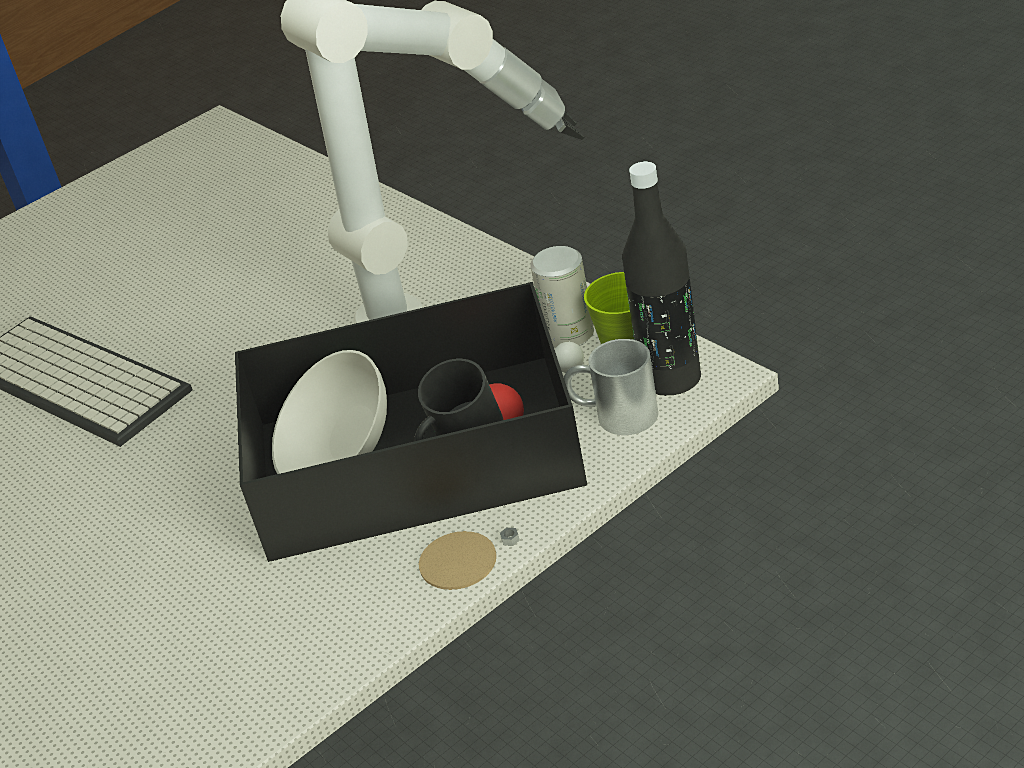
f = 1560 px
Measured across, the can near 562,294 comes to 0.06 meters.
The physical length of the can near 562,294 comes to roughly 0.12 meters.
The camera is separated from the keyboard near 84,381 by 2.13 meters.
